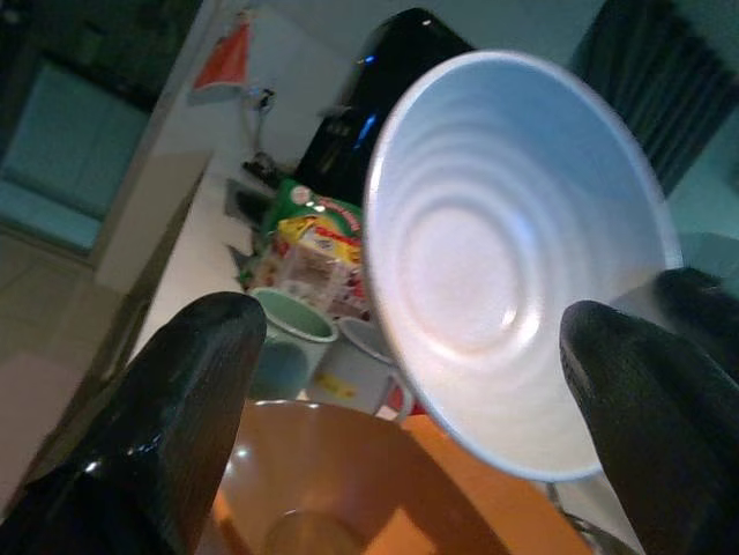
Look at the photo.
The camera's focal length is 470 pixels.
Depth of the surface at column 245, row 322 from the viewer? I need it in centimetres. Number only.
8.8

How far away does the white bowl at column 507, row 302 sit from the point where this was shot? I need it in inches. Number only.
8.1

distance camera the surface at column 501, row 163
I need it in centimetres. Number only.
20.5

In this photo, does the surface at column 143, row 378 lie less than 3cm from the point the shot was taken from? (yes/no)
no

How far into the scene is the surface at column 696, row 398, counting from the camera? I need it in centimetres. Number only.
6.4

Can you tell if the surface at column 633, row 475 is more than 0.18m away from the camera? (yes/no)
no

